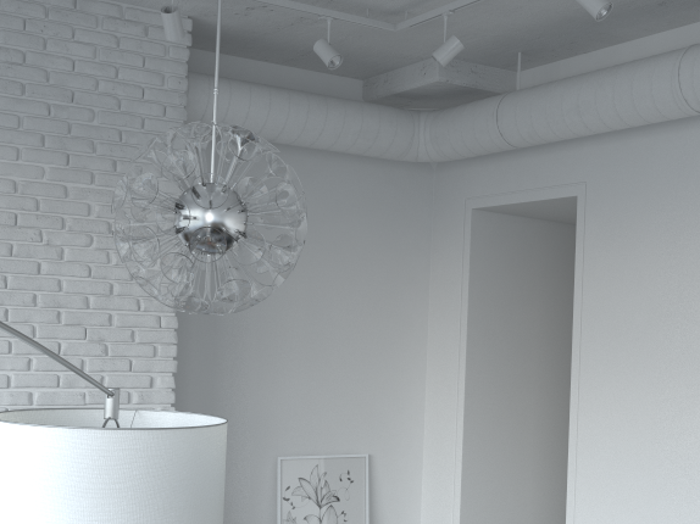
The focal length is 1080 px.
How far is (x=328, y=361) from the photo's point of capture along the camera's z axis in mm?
6639

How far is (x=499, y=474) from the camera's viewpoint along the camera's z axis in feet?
22.3

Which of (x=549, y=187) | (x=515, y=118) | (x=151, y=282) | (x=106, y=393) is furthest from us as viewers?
(x=549, y=187)

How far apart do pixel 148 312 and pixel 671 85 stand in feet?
8.93

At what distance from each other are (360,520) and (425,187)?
7.14 feet

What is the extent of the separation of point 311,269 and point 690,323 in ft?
7.75

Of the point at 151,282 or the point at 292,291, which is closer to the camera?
the point at 151,282

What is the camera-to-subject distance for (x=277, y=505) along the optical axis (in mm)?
6359

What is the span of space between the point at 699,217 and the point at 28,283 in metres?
3.21

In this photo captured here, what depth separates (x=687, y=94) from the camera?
480 cm

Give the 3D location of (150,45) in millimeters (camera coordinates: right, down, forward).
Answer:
(-994, -1078, 5475)

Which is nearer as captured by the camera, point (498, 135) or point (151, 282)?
point (151, 282)

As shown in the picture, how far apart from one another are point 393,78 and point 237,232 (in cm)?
369

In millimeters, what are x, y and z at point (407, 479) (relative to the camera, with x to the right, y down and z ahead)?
(374, 1404, 6915)

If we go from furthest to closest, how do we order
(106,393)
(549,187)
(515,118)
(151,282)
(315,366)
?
(315,366), (549,187), (515,118), (151,282), (106,393)

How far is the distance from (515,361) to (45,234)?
314cm

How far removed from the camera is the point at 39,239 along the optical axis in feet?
16.9

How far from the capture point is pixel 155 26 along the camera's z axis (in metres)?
5.51

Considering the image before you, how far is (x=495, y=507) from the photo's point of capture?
6.78 meters

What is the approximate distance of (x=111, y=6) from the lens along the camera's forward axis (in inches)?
212

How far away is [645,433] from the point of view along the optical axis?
5.38 metres

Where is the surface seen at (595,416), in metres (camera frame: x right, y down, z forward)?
(1.31, 0.82, 5.69)
